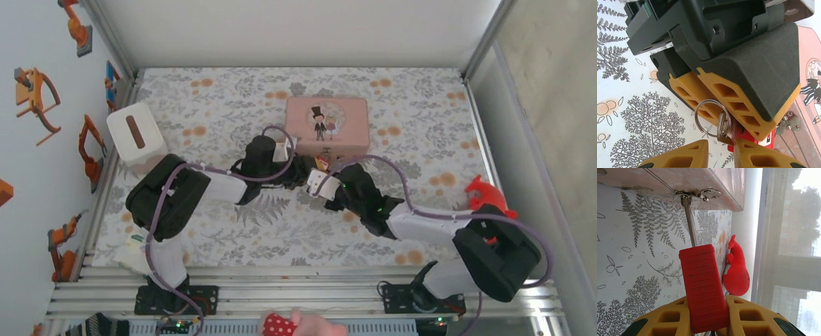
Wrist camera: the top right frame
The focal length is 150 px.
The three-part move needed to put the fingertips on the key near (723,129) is 0.1 centimetres right, 0.8 centimetres up and 0.6 centimetres forward.
